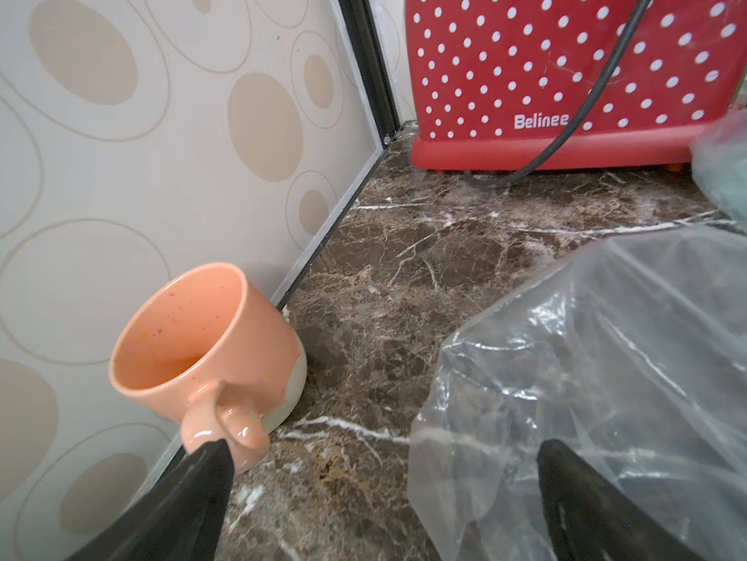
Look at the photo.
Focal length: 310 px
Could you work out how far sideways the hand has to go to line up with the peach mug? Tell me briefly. Estimate: 8.9cm left.
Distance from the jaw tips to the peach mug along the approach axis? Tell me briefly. Looks like 6.5cm.
